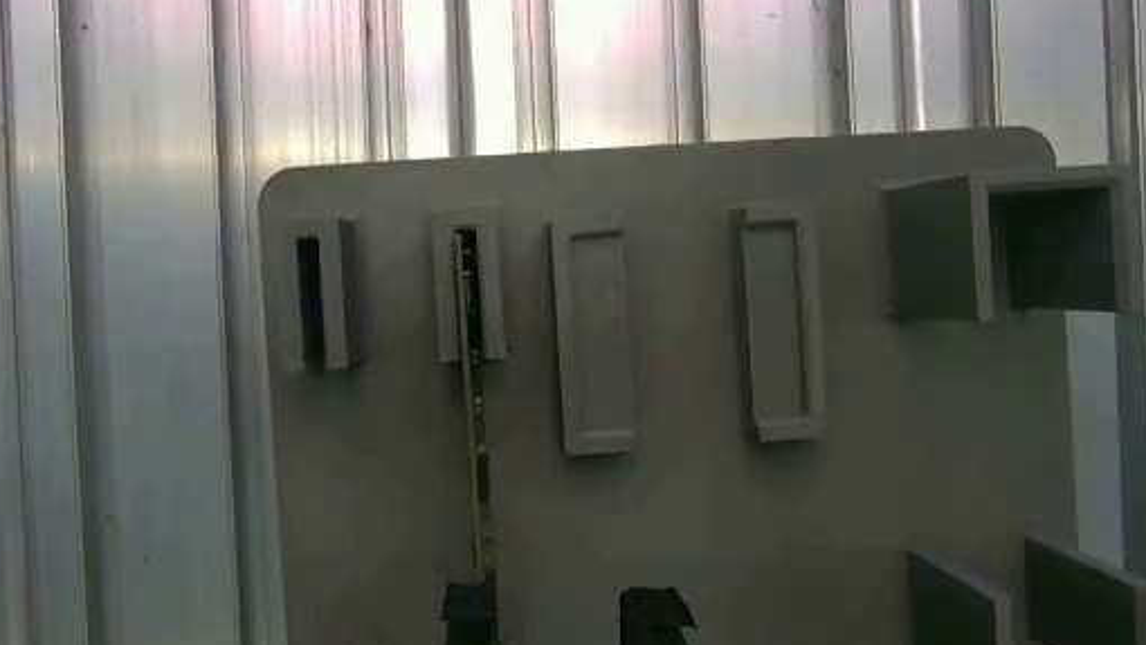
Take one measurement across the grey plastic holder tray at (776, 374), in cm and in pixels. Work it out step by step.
Actual span ≈ 20.4 cm
Edges: (282, 493), (1070, 449)
Span in the image = √((1070 − 282)² + (493 − 449)²) = 789 px
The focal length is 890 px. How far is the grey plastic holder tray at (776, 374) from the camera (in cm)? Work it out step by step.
Distance from the camera = focal length × actual span / span in the image = 890 × 20.4 / 789 = 23.0 cm
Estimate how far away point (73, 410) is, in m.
0.230
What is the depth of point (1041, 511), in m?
0.230
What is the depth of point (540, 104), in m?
0.236
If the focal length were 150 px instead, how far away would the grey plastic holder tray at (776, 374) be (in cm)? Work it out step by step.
Distance from the camera = focal length × actual span / span in the image = 150 × 20.4 / 789 = 3.9 cm
